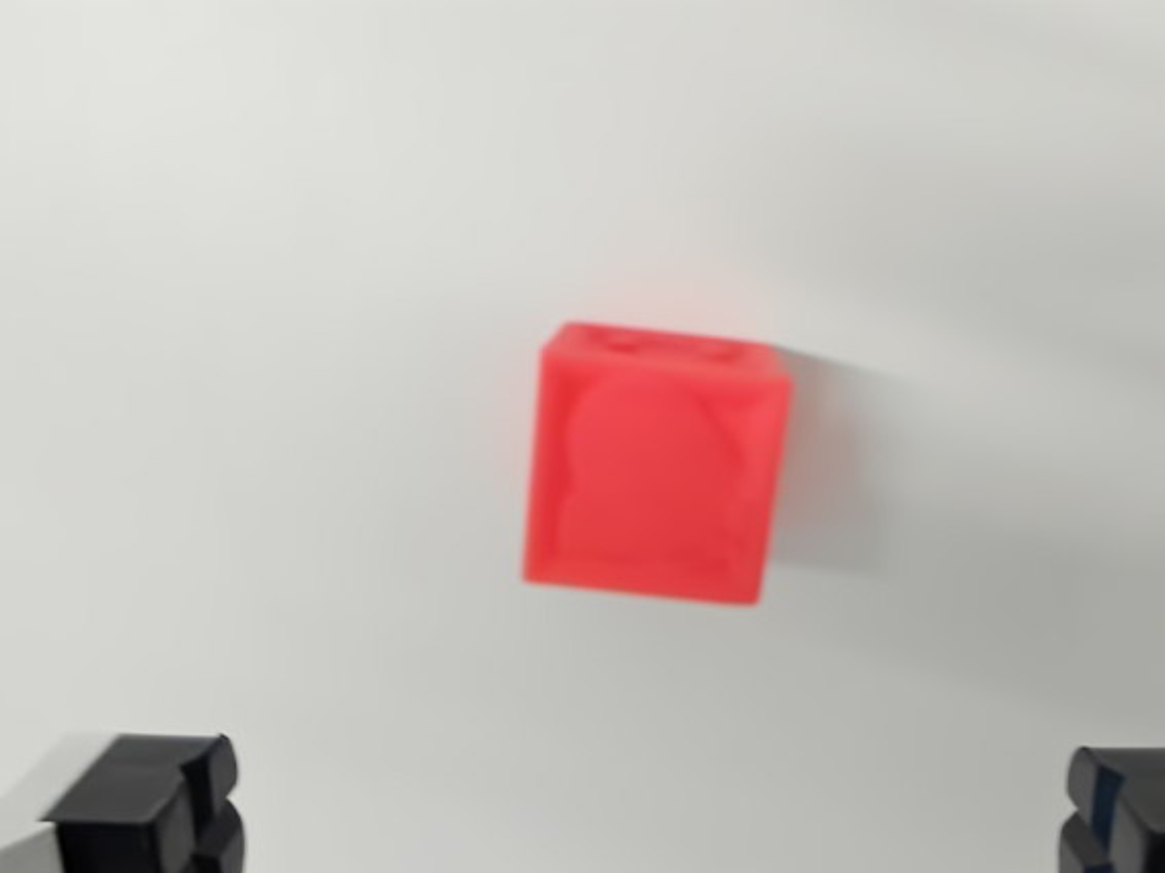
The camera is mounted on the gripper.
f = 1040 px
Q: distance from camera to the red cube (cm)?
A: 22.5
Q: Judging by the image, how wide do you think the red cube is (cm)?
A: 5.2
